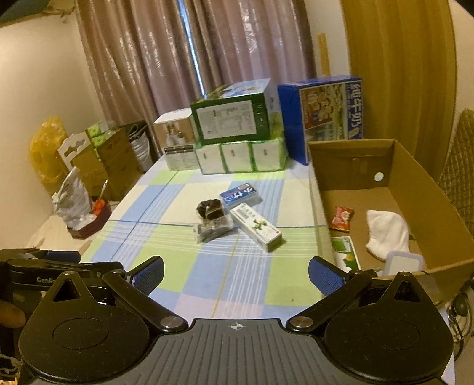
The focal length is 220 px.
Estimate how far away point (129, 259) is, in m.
0.46
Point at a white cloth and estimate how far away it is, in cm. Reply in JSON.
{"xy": [389, 233], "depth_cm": 31.8}
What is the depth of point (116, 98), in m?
1.64
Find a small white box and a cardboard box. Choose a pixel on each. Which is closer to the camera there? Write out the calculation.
Small white box: pixel (254, 225), depth ≈ 43.6 cm
Cardboard box: pixel (323, 108), depth ≈ 54.2 cm
Depths: 43.6 < 54.2
Closer to the camera: small white box
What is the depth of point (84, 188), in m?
1.12
